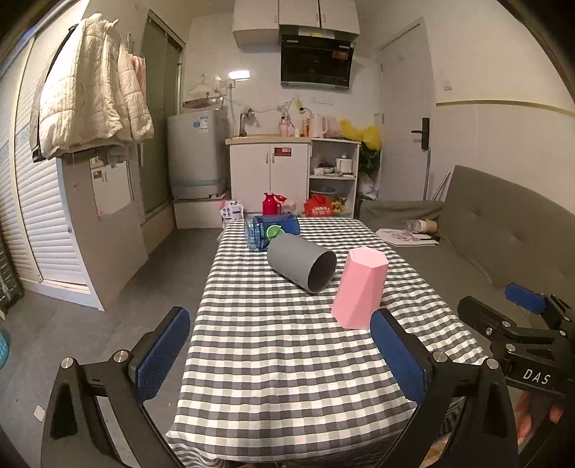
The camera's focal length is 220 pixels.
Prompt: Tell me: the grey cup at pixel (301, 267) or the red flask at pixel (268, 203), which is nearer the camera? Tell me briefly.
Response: Going with the grey cup.

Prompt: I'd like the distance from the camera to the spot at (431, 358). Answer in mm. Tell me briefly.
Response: Maybe 63 mm.

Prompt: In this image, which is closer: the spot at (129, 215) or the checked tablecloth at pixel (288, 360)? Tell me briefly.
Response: The checked tablecloth at pixel (288, 360) is closer.

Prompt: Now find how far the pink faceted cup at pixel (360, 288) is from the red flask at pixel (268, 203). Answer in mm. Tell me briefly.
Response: It's about 1476 mm.

